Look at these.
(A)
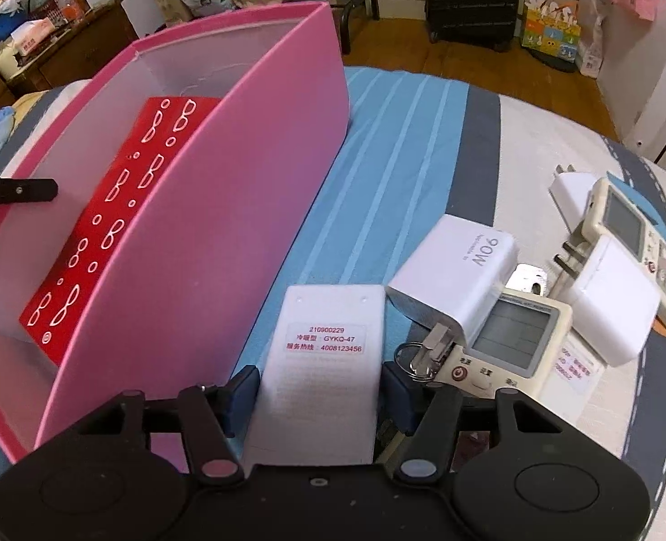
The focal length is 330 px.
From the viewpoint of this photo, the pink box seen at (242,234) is 169 millimetres away.
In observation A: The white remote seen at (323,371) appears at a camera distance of 133 millimetres.
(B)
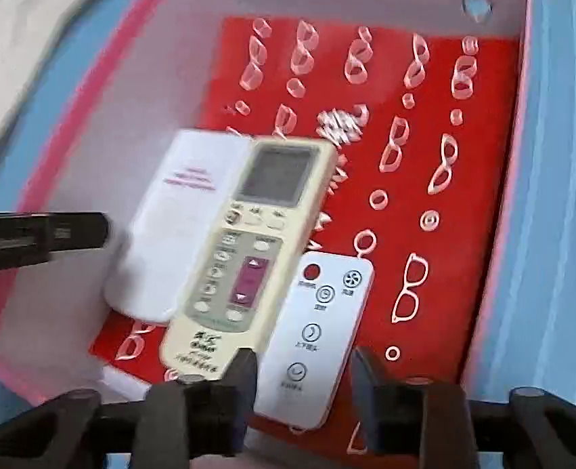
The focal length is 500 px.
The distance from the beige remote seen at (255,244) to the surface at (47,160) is 119 millimetres.
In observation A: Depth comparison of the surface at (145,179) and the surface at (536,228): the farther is the surface at (145,179).
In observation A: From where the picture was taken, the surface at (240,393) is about 107 millimetres away.
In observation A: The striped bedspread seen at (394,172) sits 241 millimetres from the camera.
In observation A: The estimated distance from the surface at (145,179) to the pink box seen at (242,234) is 151 millimetres.
